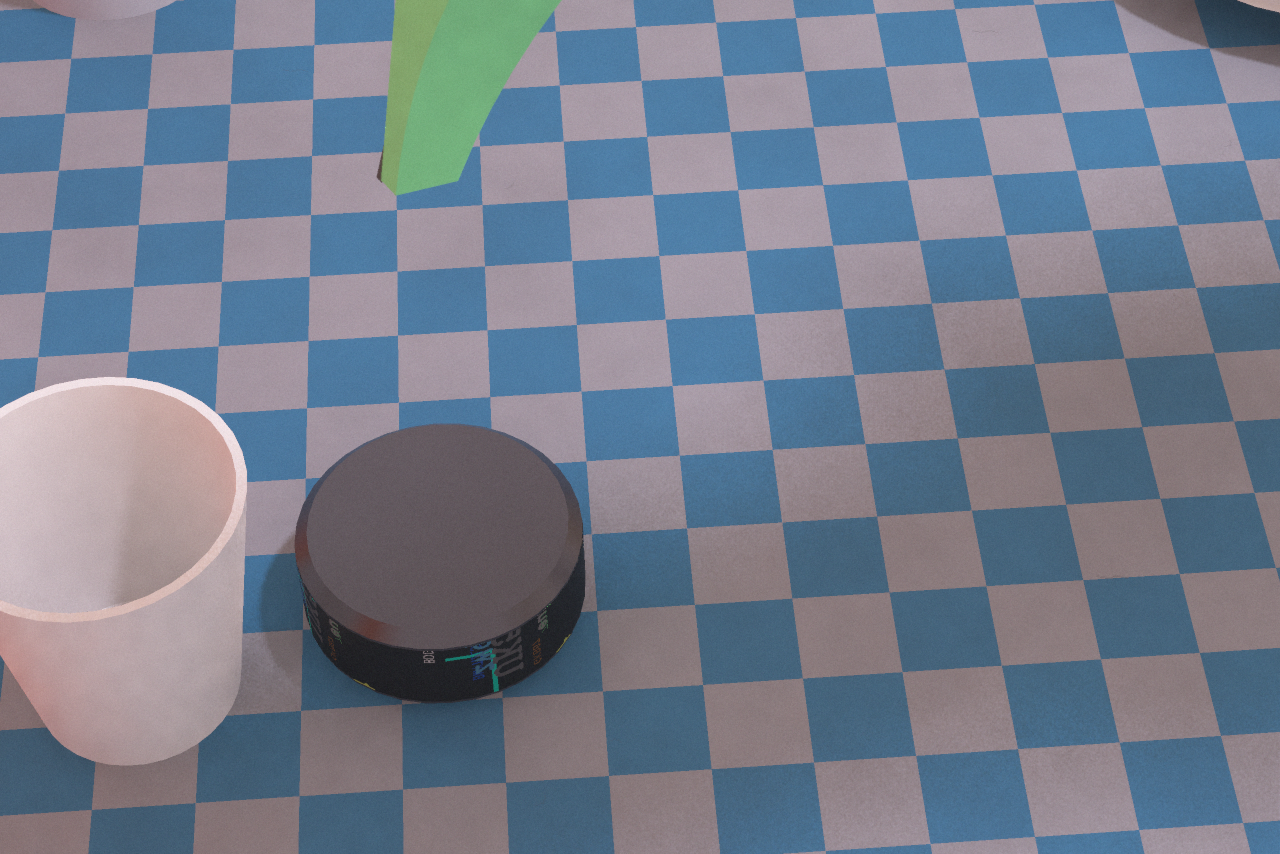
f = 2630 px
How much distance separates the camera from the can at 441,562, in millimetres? About 762 mm
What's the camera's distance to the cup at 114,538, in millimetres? About 776 mm
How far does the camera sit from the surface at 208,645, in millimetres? About 728 mm
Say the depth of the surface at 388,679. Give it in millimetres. About 762 mm
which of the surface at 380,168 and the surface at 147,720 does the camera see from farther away The surface at 147,720
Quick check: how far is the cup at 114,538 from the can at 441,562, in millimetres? About 99 mm
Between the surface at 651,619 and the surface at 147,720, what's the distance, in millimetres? About 153 mm
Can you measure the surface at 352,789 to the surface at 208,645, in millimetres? About 62 mm
